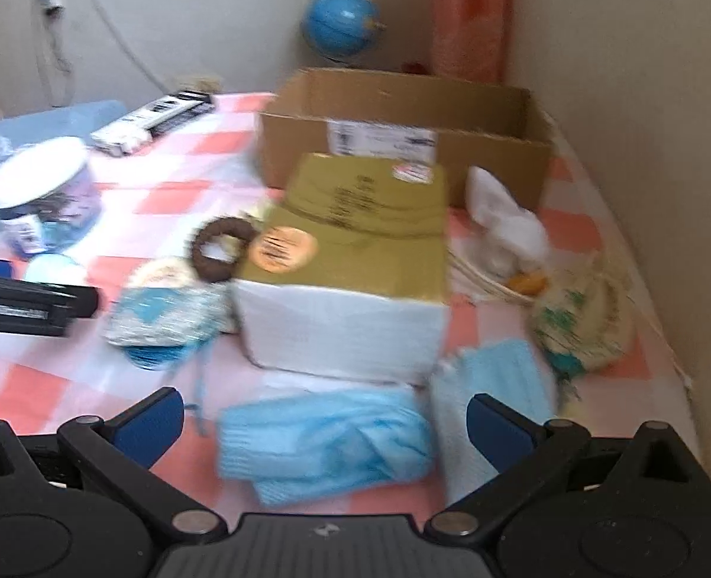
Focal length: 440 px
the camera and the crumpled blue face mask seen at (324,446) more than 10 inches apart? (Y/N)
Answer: N
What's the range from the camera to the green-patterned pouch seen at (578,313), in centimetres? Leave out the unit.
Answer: 22.8
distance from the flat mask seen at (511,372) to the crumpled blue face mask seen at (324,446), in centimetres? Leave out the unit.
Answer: 8.6
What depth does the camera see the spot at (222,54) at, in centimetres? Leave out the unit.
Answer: 124.9
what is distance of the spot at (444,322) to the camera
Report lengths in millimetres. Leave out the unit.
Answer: 186
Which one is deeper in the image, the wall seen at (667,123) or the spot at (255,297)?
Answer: wall seen at (667,123)
